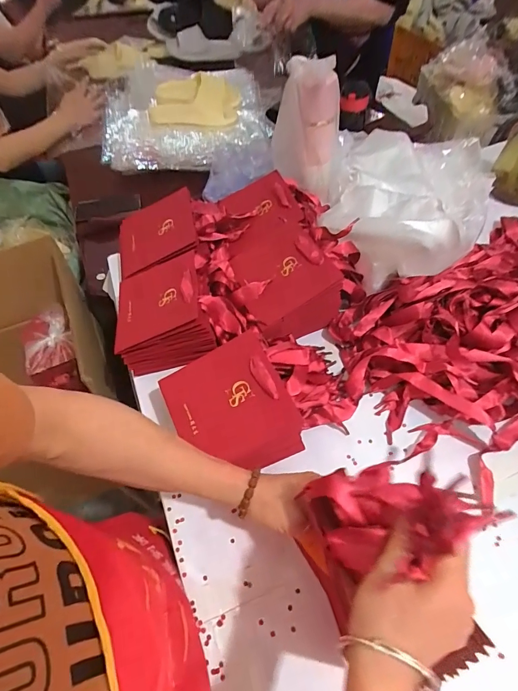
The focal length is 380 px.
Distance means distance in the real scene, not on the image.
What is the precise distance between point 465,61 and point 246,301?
252.5 centimetres

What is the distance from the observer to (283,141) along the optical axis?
2.122ft

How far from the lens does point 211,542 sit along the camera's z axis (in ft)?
1.444

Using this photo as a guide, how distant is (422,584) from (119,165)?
1.157m

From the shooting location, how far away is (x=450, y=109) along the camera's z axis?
2035 millimetres

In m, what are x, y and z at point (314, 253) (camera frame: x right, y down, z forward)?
(0.082, -0.136, 0.552)

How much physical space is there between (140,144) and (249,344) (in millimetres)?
827

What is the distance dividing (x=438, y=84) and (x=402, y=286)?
2441mm

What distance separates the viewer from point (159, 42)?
1.682 meters

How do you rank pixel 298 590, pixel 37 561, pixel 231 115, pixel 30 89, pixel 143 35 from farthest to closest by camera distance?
pixel 143 35 > pixel 30 89 > pixel 231 115 > pixel 298 590 > pixel 37 561

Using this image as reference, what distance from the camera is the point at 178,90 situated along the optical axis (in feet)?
4.006

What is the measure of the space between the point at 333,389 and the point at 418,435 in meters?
0.125

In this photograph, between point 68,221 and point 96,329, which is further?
point 68,221

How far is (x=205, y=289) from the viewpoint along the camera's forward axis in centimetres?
56.3

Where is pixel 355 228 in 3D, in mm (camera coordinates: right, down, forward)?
(143, -173, 559)

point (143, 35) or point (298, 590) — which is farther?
point (143, 35)

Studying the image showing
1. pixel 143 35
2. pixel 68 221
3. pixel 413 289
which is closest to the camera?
pixel 413 289

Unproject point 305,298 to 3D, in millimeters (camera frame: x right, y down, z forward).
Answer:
(67, -67, 543)

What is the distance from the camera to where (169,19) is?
1584mm

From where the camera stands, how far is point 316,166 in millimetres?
685

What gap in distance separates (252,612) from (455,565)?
25.8 cm

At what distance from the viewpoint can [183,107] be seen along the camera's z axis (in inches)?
43.29
